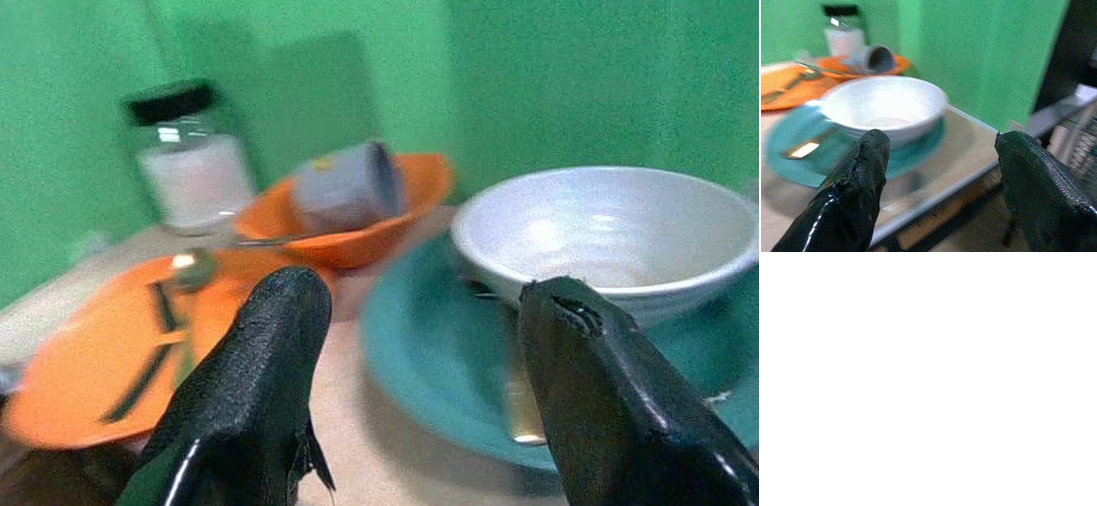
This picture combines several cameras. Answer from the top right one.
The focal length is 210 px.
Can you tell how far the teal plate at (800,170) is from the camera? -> about 22.9 centimetres
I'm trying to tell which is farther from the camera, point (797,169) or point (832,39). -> point (832,39)
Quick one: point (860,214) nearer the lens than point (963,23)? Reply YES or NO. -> YES
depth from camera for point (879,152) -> about 8.8 centimetres
